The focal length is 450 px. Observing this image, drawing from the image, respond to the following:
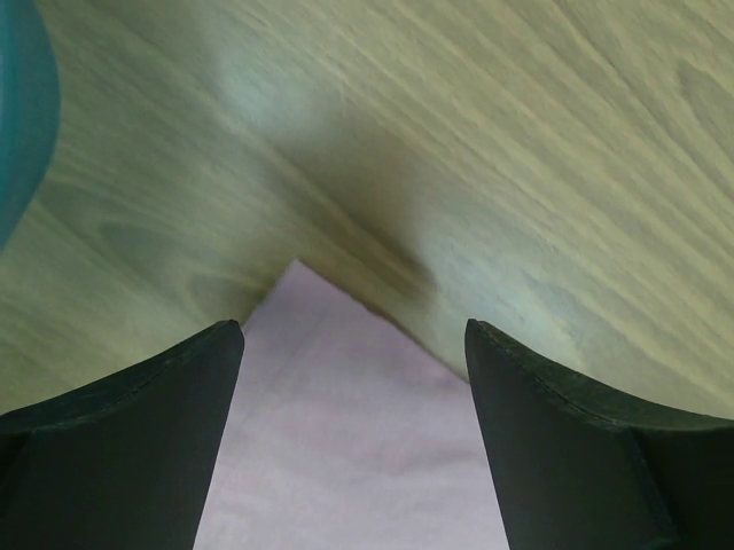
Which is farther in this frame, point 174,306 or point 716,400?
point 716,400

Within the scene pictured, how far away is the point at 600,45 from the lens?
157mm

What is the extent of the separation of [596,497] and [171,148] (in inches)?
6.11

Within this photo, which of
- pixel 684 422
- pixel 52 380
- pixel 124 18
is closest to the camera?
pixel 684 422

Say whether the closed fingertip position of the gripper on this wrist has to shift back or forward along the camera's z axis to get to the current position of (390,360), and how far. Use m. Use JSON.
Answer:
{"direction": "forward", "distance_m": 0.031}

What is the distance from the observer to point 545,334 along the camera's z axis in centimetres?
18.4

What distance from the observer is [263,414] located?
7.13 inches

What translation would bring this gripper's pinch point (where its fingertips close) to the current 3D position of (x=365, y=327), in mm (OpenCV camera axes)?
(4, 2, 26)

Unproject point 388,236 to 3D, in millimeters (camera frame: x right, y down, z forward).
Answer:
(7, -17, 168)

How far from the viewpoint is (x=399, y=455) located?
0.192 meters

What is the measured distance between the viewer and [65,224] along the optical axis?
0.156 metres

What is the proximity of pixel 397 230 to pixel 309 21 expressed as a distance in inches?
3.02

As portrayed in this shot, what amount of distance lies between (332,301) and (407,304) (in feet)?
0.096

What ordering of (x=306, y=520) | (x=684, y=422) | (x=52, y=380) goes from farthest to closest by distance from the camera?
(x=306, y=520)
(x=52, y=380)
(x=684, y=422)

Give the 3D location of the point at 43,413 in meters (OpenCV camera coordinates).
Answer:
(-0.056, 0.022, 0.075)

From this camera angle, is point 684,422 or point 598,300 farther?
point 598,300

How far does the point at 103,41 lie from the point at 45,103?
0.028 metres

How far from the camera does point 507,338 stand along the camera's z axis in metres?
0.123

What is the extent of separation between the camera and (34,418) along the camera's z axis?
0.233ft

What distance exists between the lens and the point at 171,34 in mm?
145

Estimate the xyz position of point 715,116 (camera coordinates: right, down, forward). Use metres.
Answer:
(0.130, -0.062, 0.168)

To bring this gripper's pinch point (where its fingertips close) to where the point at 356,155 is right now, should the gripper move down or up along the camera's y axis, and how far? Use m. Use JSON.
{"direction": "up", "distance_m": 0.061}

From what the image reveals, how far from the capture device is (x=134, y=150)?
0.152 metres

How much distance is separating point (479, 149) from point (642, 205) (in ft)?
0.229

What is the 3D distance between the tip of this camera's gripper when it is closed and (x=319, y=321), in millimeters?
28

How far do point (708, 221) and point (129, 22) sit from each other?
224mm

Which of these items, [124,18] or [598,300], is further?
[598,300]
